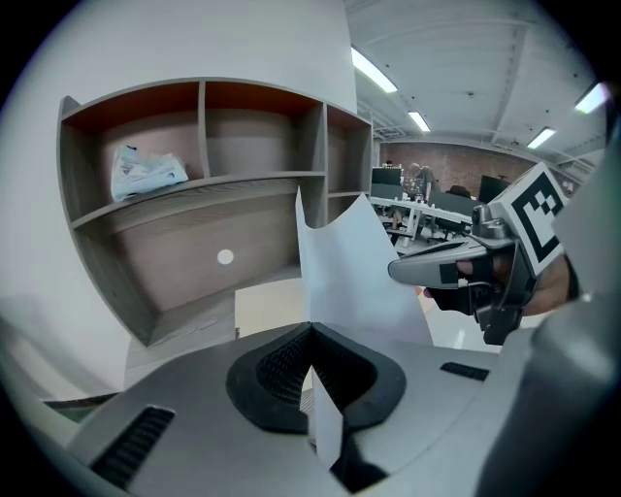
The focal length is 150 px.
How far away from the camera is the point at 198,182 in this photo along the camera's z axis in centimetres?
22.2

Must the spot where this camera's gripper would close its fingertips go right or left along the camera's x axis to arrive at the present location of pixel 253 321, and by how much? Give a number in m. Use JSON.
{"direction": "left", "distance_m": 0.146}

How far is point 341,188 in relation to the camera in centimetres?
63.3

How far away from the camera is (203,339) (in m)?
0.280

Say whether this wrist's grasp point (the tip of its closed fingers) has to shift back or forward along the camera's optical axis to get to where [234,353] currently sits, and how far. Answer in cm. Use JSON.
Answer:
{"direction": "back", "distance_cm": 5.2}

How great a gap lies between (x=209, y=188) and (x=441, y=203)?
104.41 inches

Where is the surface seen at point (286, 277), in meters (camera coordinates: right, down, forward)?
(-0.082, 0.099, 0.519)

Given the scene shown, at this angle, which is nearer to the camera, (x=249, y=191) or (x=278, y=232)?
(x=249, y=191)

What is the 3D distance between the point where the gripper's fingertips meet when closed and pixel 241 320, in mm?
312

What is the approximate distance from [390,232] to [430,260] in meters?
1.234

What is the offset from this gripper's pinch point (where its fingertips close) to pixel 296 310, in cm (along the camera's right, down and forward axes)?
(-4.2, 10.7, 26.3)

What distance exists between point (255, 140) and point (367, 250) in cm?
44.0

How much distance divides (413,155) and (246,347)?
560.0 cm

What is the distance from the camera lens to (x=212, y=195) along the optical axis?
1.098 ft

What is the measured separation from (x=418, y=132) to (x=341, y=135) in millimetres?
4923

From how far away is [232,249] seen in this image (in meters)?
0.436

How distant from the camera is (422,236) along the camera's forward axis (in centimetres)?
263.1

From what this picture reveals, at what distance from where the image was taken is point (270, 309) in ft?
1.217

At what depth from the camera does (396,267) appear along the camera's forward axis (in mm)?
145

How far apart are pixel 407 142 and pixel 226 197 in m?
5.559

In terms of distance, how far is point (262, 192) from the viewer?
42.3cm

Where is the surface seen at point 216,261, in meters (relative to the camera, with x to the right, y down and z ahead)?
(-0.290, 0.037, 0.415)

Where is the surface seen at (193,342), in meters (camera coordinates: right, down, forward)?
(-0.283, 0.226, 0.267)

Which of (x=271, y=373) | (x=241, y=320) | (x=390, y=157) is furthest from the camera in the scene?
(x=390, y=157)

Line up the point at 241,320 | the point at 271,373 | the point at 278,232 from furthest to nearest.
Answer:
the point at 278,232 → the point at 241,320 → the point at 271,373

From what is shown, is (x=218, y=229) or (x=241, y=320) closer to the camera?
(x=241, y=320)

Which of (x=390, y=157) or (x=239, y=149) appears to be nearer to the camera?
(x=239, y=149)
